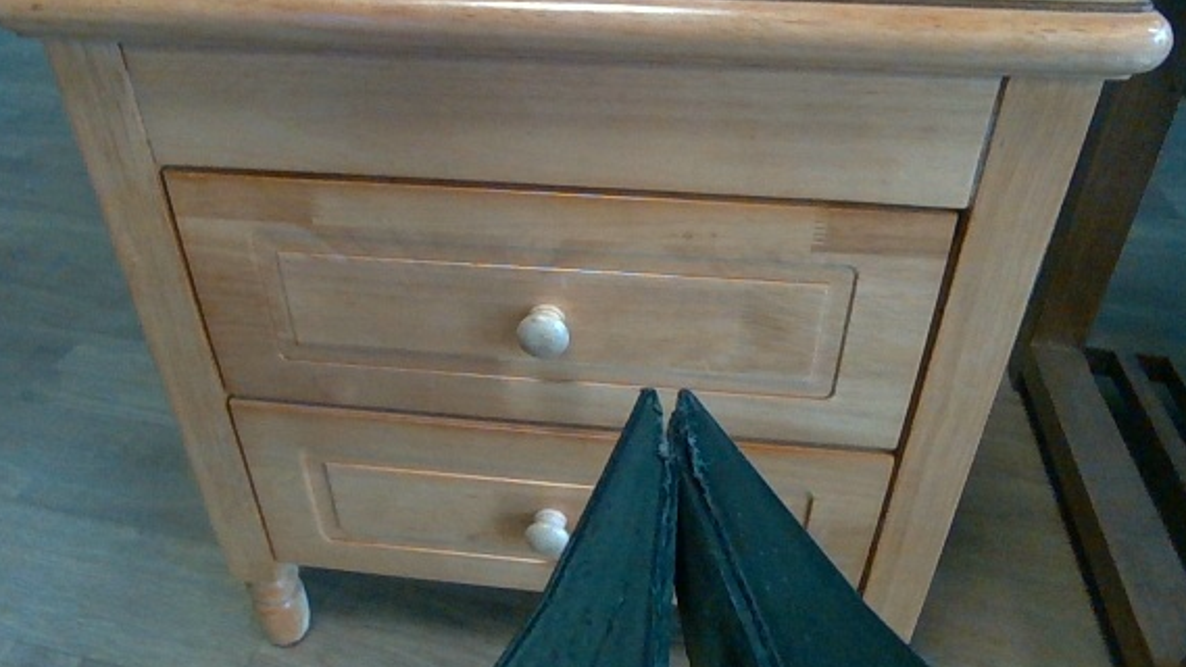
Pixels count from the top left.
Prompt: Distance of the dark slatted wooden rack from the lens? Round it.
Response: approximately 0.72 metres

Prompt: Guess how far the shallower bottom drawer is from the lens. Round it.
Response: approximately 0.50 metres

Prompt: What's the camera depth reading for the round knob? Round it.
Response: approximately 0.40 metres

